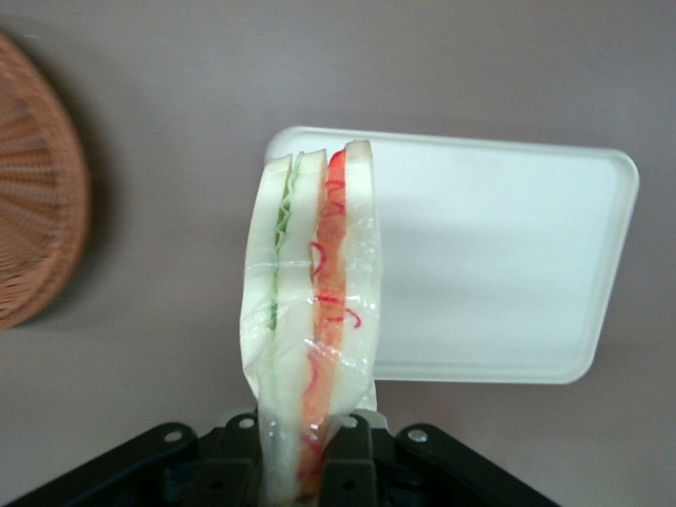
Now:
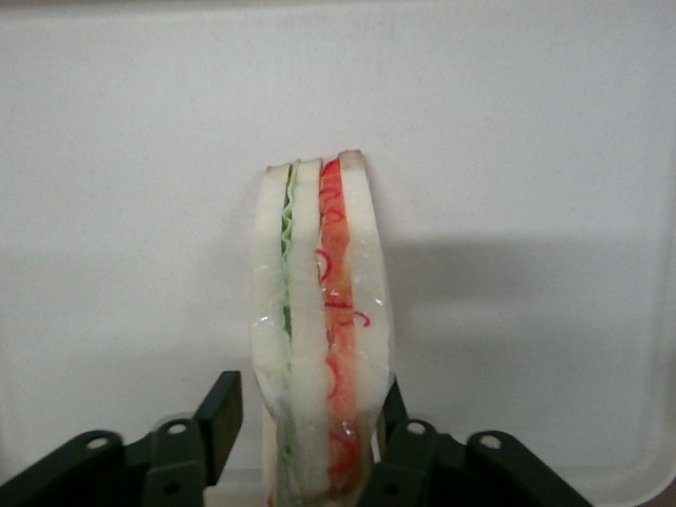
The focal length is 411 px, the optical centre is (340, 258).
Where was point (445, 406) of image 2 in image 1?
[495, 334]
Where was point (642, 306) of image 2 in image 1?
[586, 294]
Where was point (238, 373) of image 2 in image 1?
on the gripper
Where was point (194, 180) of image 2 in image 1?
[400, 220]
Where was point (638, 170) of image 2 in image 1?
[593, 235]
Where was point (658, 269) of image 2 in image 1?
[595, 278]
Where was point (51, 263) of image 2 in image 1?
hidden
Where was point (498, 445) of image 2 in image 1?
on the gripper
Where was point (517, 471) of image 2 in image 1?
on the gripper
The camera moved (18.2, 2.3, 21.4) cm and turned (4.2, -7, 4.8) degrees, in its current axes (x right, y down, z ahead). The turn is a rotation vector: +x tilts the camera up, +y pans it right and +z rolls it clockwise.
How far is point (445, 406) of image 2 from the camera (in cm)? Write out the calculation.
In image 1: (495, 334)
Lens distortion: small
Corrected for the turn = (495, 334) rotated by (-4.2, 7, -4.8) degrees = (566, 354)
Disparity in x = 566 - 445 = 121 px
Pixels from centre = 566 - 340 = 226 px
Depth = (focal length * move right - pixels from centre * move ahead) / disparity = (411 * 18.2 - 226 * 21.4) / 121 = (7480.2 - 4836.4) / 121 = 2643.8 / 121 = 21.8 cm
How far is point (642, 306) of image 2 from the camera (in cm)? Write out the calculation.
In image 1: (586, 294)
Lens distortion: small
Corrected for the turn = (586, 294) rotated by (-4.2, 7, -4.8) degrees = (666, 304)
Disparity in x = 666 - 642 = 24 px
Pixels from centre = 666 - 340 = 326 px
Depth = (focal length * move right - pixels from centre * move ahead) / disparity = (411 * 18.2 - 326 * 21.4) / 24 = (7480.2 - 6976.4) / 24 = 503.8 / 24 = 21.0 cm
